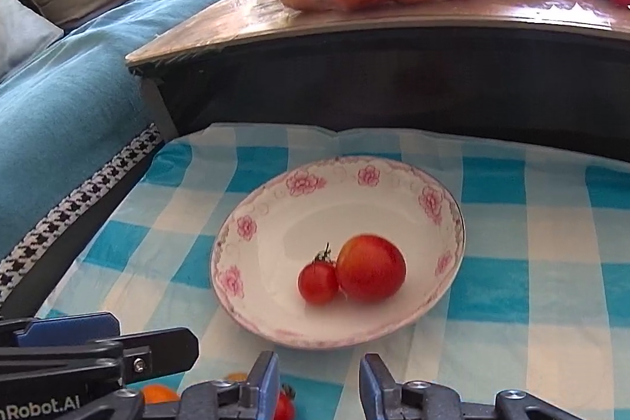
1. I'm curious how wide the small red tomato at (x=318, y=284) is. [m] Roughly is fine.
0.03 m wide.
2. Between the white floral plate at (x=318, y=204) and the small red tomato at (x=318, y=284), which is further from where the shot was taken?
The white floral plate is the more distant one.
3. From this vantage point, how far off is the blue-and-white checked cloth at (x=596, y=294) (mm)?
Estimated at 258 mm.
